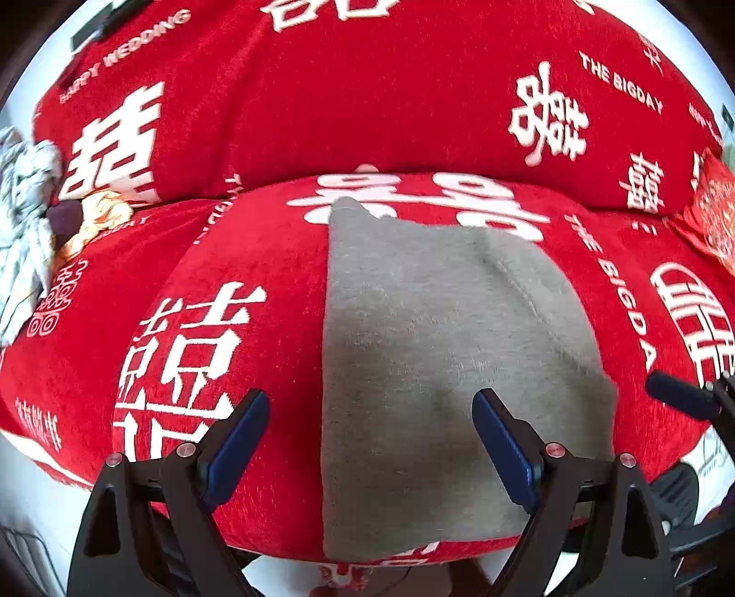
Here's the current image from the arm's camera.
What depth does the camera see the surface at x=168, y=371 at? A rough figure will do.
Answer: Approx. 0.21 m.
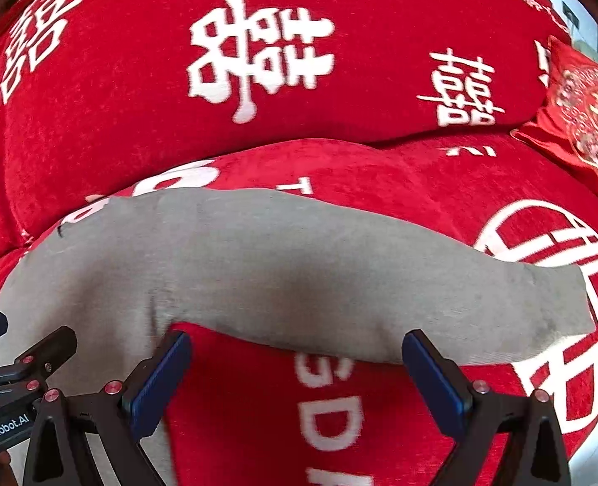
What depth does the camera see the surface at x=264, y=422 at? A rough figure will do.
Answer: Approx. 0.12 m.
